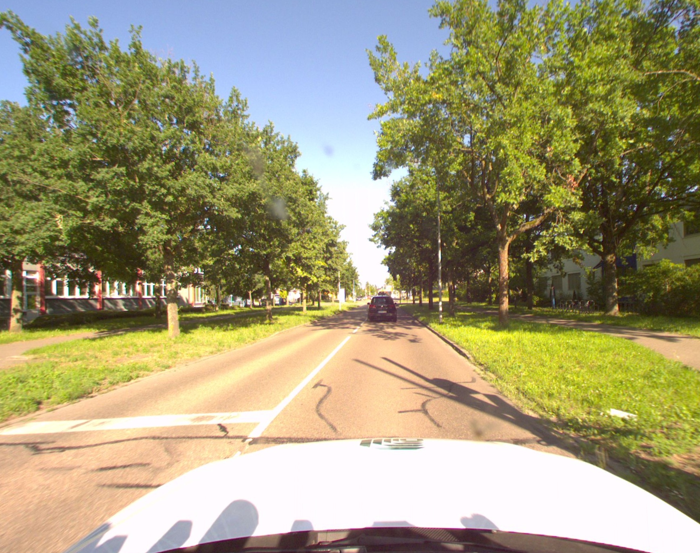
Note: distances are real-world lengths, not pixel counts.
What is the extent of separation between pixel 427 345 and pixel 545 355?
4.66 metres

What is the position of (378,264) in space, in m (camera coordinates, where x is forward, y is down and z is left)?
(52.92, -1.59, -4.08)

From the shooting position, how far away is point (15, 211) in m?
16.2

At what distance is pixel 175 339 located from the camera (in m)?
14.8

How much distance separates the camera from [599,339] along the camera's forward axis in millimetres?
10858

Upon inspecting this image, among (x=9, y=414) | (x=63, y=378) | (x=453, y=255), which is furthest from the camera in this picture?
(x=453, y=255)

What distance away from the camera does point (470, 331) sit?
48.1 ft

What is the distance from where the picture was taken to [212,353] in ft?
38.9

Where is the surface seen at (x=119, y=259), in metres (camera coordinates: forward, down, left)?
(20.33, -0.78, 11.18)

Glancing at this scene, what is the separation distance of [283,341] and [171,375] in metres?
6.46

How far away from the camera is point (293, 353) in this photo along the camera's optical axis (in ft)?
37.2

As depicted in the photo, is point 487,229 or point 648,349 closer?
point 648,349

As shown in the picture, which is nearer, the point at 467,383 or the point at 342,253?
the point at 467,383

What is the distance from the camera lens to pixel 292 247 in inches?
1026

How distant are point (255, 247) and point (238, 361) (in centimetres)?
1657

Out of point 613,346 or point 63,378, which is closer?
point 63,378

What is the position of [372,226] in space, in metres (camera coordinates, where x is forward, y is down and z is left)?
(27.35, -3.43, -1.71)

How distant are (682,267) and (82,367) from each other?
27487 mm

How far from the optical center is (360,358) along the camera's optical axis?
999cm

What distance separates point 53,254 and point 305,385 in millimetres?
14314

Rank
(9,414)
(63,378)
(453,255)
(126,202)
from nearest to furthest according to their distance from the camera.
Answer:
(9,414) < (63,378) < (126,202) < (453,255)

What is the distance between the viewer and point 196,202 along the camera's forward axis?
13404 mm

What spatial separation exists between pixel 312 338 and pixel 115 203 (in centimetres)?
783
